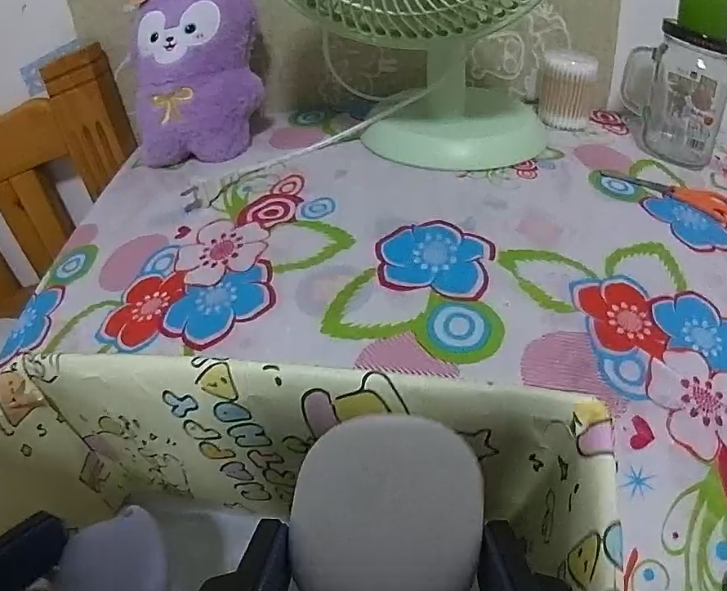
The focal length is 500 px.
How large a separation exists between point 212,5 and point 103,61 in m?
0.168

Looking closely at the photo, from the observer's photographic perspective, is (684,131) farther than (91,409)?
Yes

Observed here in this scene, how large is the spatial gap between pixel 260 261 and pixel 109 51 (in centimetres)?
38.4

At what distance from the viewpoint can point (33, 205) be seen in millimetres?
575

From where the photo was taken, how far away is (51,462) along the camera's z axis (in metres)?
0.156

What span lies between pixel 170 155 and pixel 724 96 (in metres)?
0.534

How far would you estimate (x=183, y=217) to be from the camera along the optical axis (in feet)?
1.305

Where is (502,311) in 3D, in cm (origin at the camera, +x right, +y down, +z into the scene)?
(7.9, 0.7, 27.9)

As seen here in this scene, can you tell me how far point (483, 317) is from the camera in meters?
0.275

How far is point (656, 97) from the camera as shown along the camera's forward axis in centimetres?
39.9

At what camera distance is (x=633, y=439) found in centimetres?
20.8

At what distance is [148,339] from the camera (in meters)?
0.293

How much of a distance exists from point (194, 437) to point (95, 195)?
0.531 metres

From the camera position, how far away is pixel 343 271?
31.7cm

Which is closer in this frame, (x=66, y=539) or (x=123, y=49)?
(x=66, y=539)

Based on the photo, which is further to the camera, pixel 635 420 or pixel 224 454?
pixel 635 420

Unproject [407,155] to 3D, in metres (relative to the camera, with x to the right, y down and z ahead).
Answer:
(0.036, -0.120, 0.418)

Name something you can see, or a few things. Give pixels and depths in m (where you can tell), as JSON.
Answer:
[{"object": "lavender ball", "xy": [115, 575], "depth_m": 0.110}, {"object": "yellow-green cartoon-print box", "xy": [127, 419], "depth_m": 0.149}, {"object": "flowered tablecloth", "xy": [470, 305], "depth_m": 0.284}, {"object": "glass jar", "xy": [687, 92]}, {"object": "purple plush", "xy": [197, 68], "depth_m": 0.418}]
